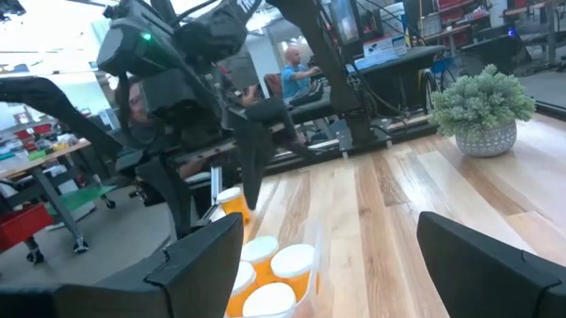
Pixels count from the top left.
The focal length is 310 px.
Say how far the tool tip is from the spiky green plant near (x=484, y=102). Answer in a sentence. The straight-line distance between the gripper tips and the spiky green plant near (x=484, y=102) is 44.7 centimetres.
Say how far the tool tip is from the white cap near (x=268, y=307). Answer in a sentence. The straight-line distance between the gripper tips and the white cap near (x=268, y=307) is 17.7 centimetres.
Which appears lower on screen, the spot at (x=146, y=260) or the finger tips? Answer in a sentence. The spot at (x=146, y=260) is lower in the photo.
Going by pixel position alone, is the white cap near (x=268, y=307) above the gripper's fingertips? No.
